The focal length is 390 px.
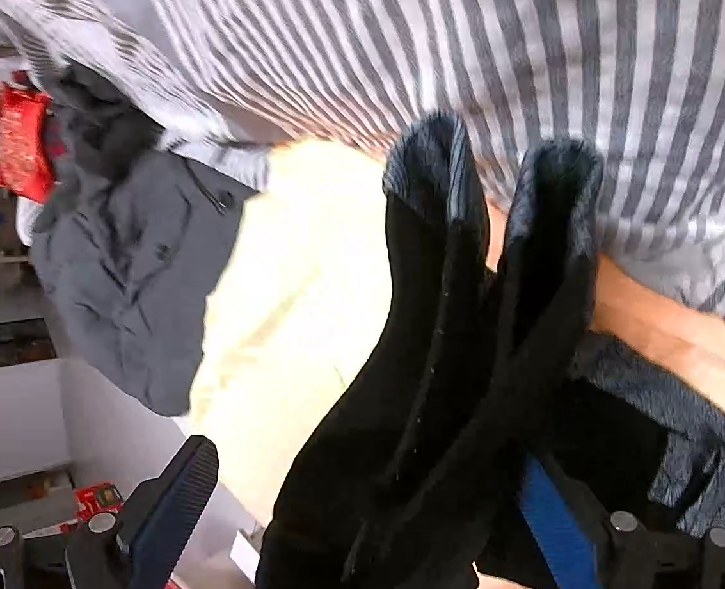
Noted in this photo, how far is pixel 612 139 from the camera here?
15.3 centimetres

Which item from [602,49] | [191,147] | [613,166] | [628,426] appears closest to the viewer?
[602,49]

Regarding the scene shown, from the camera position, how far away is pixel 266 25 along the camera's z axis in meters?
0.218

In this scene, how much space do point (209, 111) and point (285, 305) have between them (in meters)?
0.258

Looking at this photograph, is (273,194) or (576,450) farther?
(273,194)

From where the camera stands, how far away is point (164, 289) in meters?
0.559

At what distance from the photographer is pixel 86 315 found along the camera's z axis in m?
0.657

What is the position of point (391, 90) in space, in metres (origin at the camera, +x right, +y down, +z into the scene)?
(0.018, -0.128, 0.223)

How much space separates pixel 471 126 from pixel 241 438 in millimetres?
431

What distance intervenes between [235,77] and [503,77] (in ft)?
0.754

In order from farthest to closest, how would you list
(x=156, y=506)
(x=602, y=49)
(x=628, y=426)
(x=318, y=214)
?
(x=318, y=214) → (x=628, y=426) → (x=602, y=49) → (x=156, y=506)

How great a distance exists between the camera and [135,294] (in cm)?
59.4

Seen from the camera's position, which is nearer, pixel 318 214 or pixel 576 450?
pixel 576 450

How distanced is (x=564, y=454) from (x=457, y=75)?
0.278 m

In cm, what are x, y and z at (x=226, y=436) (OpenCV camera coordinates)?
(-18.1, 18.6, 47.4)

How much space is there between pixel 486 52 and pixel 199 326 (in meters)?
0.476

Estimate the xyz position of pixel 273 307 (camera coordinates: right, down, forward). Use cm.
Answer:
(-9.6, 1.4, 41.9)

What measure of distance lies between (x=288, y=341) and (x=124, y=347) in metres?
0.409

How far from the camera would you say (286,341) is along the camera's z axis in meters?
0.407

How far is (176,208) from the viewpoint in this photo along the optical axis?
0.553 m

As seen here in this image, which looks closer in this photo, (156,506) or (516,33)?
(156,506)

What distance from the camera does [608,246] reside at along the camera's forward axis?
0.223 metres

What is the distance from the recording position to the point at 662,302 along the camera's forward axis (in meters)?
0.238
